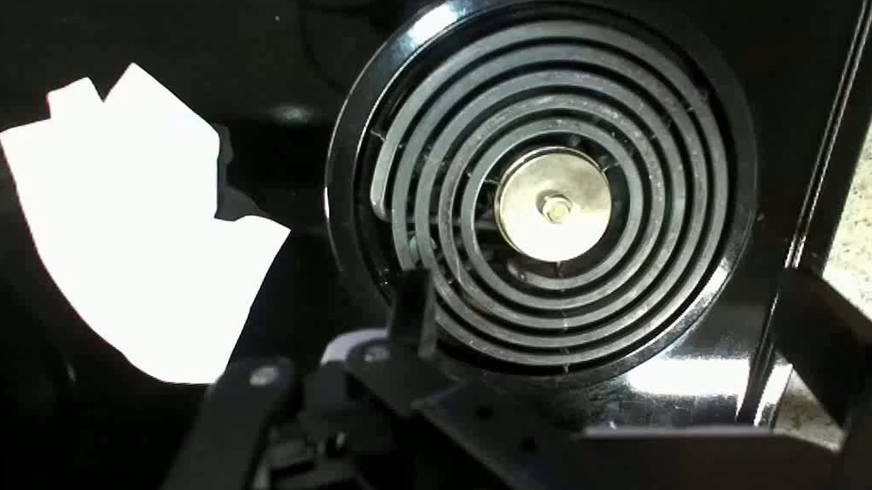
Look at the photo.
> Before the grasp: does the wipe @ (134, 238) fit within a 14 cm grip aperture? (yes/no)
yes
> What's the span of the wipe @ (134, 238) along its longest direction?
15.3 cm
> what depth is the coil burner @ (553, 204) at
33.0 cm
